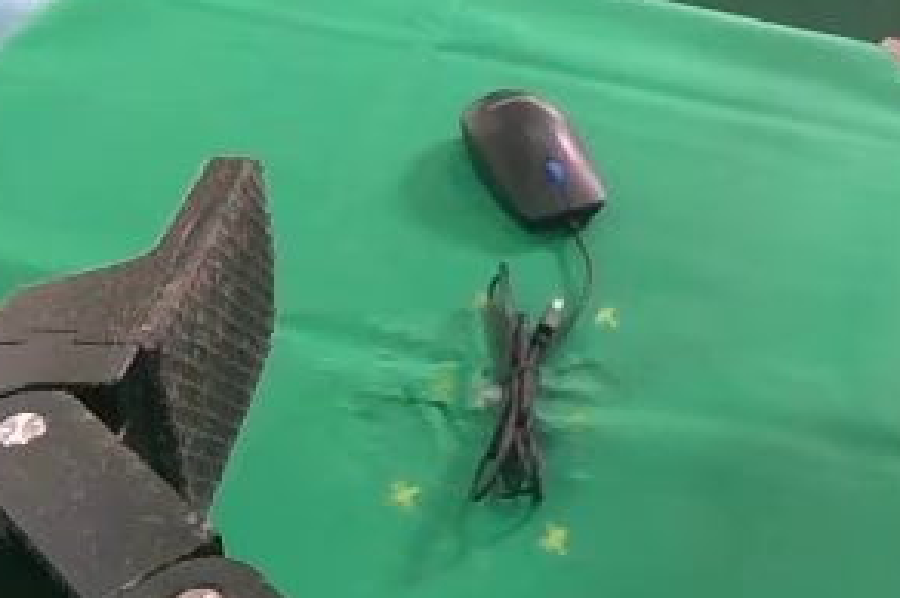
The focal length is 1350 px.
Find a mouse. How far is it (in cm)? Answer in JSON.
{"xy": [534, 158], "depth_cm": 73.1}
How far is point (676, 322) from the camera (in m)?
0.667
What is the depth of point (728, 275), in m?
0.700
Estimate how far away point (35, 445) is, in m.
0.102
